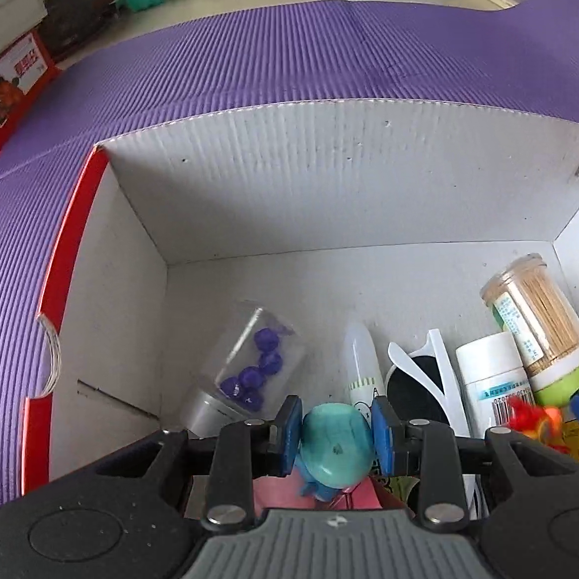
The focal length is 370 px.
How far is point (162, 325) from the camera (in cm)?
20.6
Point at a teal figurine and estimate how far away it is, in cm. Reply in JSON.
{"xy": [335, 445], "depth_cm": 12.7}
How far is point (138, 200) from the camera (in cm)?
16.4
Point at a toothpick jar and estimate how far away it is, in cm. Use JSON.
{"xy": [543, 333], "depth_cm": 17.2}
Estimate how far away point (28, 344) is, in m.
0.219
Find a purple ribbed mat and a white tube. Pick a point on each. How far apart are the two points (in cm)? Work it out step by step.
Purple ribbed mat: pixel (290, 50), depth ~ 42.3 cm
White tube: pixel (363, 363), depth ~ 19.1 cm
Gap across the image ~ 40.4 cm
Depth gap = 42.3 - 19.1 = 23.2 cm
Distance = sqrt(gap across the image**2 + depth gap**2) = sqrt(40.4**2 + 23.2**2) = 46.6 cm
